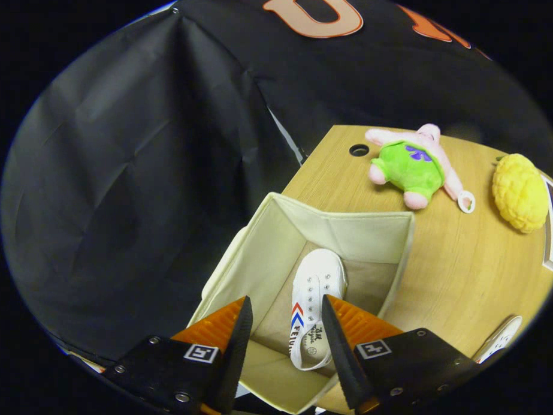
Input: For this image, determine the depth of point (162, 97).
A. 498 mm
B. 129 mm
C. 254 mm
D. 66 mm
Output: A
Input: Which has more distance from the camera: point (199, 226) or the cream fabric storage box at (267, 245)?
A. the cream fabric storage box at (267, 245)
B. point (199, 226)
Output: B
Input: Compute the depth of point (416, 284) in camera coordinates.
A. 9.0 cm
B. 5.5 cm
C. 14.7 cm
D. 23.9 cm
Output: D
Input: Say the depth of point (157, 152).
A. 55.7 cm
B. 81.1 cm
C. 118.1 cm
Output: A
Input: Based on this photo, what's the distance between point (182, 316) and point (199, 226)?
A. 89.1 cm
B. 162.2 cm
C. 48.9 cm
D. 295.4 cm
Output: C
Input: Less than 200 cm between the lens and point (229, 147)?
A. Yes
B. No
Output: A
